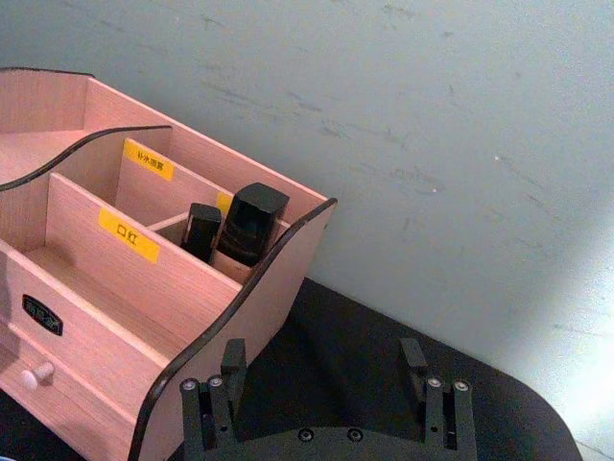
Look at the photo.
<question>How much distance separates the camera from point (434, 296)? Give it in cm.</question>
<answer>~42.2 centimetres.</answer>
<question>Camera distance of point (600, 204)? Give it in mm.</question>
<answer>~345 millimetres.</answer>
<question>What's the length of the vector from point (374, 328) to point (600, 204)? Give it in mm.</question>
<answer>~244 millimetres.</answer>
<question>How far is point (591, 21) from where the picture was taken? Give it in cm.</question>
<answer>~30.2 centimetres.</answer>
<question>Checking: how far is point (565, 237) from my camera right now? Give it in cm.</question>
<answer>~36.3 centimetres.</answer>
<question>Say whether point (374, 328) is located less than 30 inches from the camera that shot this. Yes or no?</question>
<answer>Yes.</answer>
